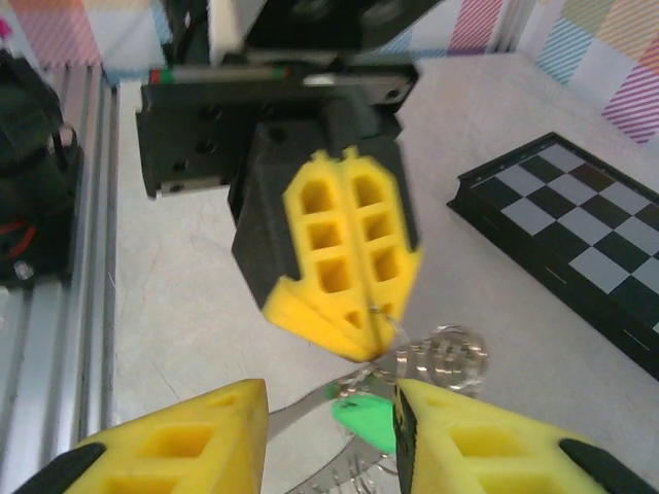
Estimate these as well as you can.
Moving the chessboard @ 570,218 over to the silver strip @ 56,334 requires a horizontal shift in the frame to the left.
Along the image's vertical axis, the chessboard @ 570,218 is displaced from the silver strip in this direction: up.
